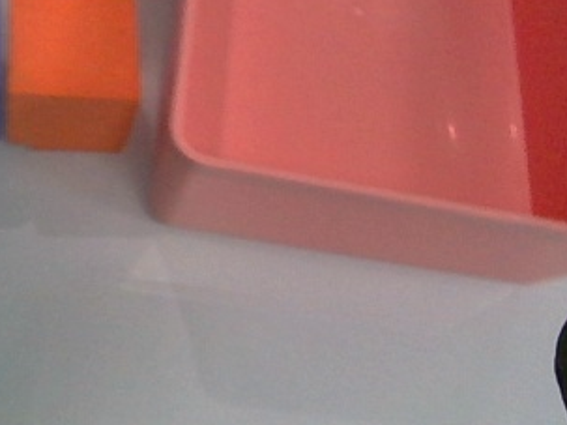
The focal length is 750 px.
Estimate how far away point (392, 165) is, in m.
0.425
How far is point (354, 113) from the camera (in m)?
0.433
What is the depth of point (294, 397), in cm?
36.2
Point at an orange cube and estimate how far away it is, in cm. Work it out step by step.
Location: (72, 30)
Edges: (9, 63), (140, 68)
Apparent size = √((140 − 9)² + (68 − 63)²) = 131 px
Real size ≈ 5.9 cm
Distance from the camera = focal length × real size ÷ apparent size = 750 × 5.9 ÷ 131 = 33.8 cm
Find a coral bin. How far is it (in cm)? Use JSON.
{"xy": [421, 73], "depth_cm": 45.7}
